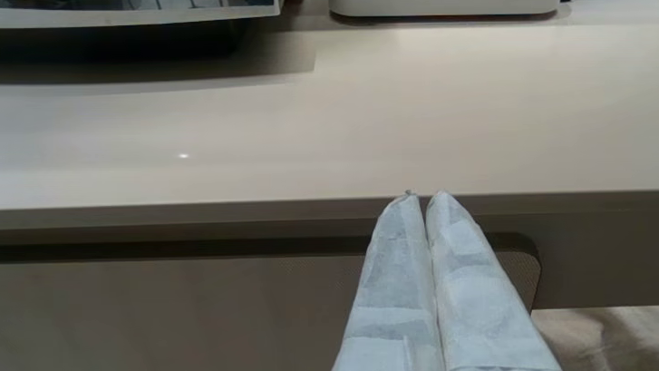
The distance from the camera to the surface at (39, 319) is 36.3 cm.
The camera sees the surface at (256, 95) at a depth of 39.7 cm.
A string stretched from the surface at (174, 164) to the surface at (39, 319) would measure 13.2 cm.
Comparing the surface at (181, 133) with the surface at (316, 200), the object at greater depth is the surface at (181, 133).
